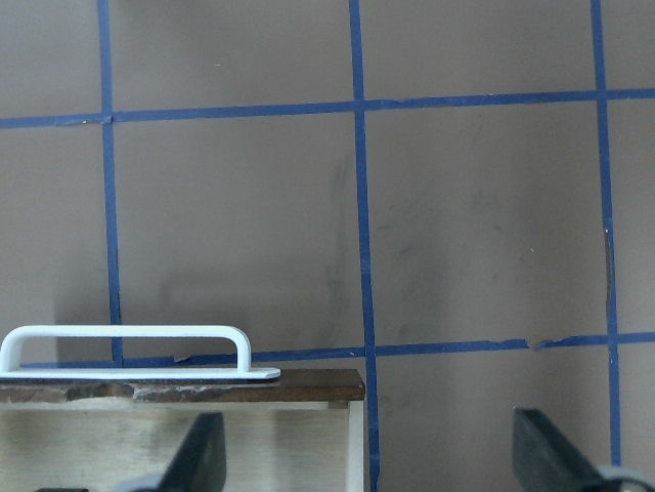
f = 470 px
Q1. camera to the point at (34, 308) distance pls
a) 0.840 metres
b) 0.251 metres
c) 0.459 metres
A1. c)

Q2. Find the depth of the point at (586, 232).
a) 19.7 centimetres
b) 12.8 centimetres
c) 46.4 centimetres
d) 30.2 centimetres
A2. c)

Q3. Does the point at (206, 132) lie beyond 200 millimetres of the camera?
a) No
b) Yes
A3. b)

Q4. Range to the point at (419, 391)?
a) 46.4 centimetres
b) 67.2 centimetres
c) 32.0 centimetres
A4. a)

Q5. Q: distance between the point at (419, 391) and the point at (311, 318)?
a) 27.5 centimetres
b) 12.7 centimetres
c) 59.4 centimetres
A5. b)

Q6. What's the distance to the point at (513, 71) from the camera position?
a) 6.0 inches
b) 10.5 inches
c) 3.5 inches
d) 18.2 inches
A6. d)

